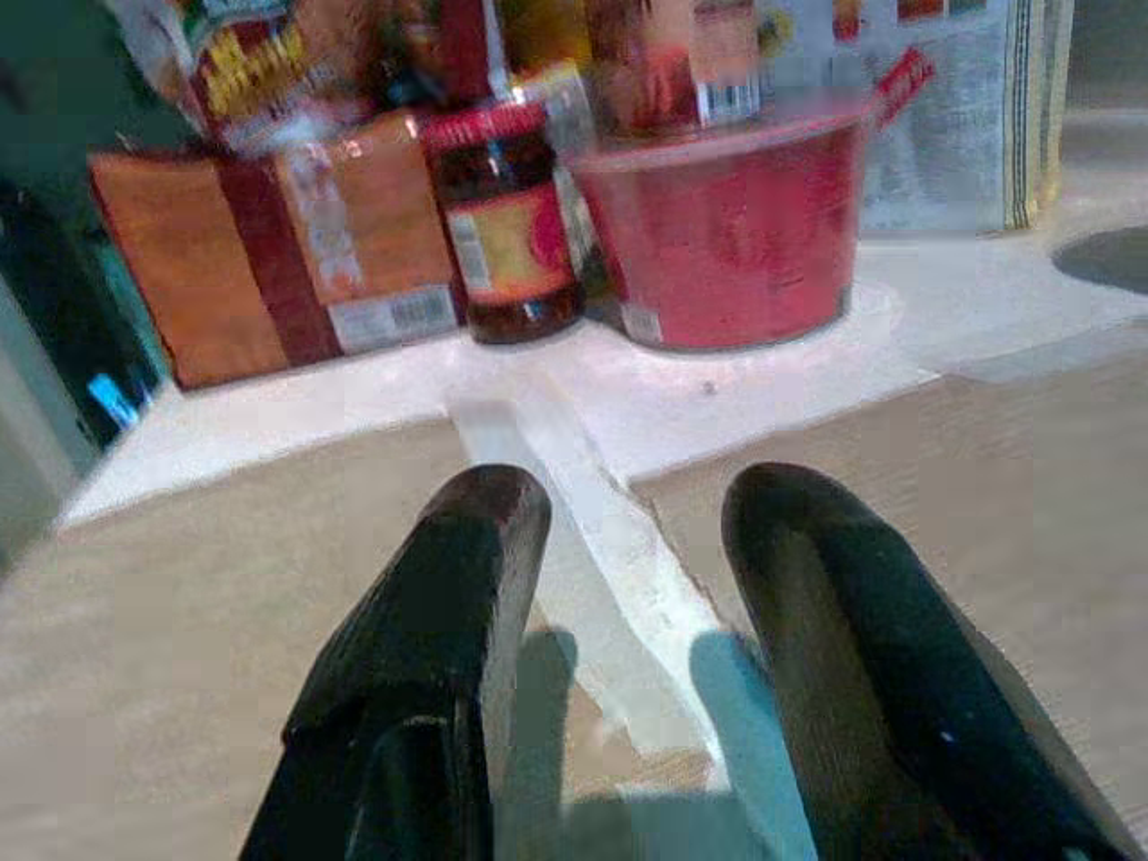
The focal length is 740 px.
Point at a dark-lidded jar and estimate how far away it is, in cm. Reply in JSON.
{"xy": [492, 156], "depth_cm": 32.6}
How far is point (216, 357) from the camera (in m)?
0.386
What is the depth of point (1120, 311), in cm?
25.9
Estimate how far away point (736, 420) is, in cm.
24.5
